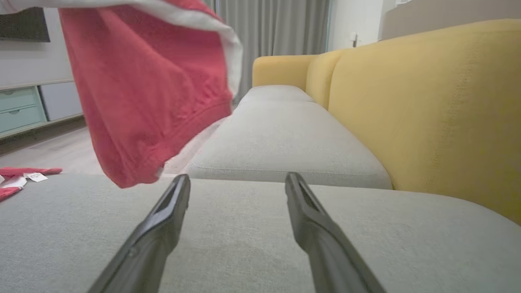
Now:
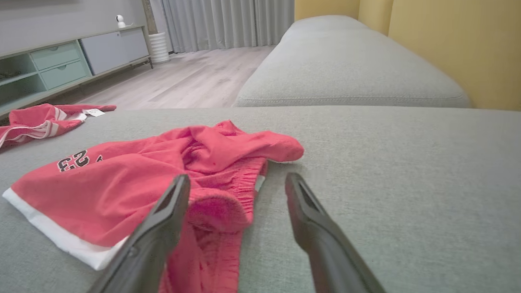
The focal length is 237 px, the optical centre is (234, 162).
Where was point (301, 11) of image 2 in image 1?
[258, 79]
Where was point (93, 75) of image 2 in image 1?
[48, 121]
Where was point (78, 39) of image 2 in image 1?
[37, 85]
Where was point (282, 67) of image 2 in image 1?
[233, 137]
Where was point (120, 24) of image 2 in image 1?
hidden
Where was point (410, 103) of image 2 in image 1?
[340, 179]
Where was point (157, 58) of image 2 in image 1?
hidden
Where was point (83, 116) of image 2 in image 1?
[22, 182]
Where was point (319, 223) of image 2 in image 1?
on the gripper
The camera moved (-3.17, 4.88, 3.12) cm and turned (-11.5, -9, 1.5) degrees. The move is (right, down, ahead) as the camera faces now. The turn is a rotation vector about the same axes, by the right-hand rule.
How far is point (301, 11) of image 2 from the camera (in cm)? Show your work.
In image 1: (258, 79)
Lens distortion: small
Corrected for the turn = (258, 79) rotated by (11.5, 9, -1.5) degrees = (298, 16)
Shift in y = 16 - 11 = 5 px, too small to triangulate
Depth by eye ≈ 241.6 cm
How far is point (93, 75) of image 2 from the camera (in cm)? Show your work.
In image 1: (48, 121)
Lens distortion: small
Corrected for the turn = (48, 121) rotated by (11.5, 9, -1.5) degrees = (93, 81)
Shift in y = 81 - 75 = 6 px, too small to triangulate
Depth by eye ≈ 219.9 cm
